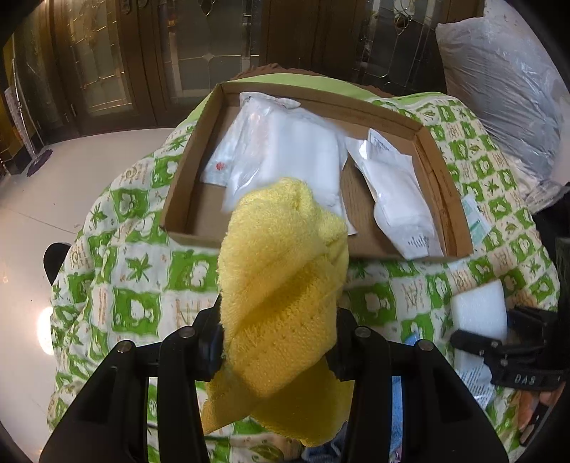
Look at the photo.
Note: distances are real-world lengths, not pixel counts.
The vector from point <333, 180> to point <292, 312> has a length of 5.6 inches.
The vector from point <201, 71> to point <220, 307> has a length of 45.4 inches.
The vector from point <258, 115> to point <356, 233> has a length of 5.9 inches.
The z-distance from the camera to point <333, 180> is 7.4 inches.
Measured from the camera, point <394, 367> is 2.4 inches away.
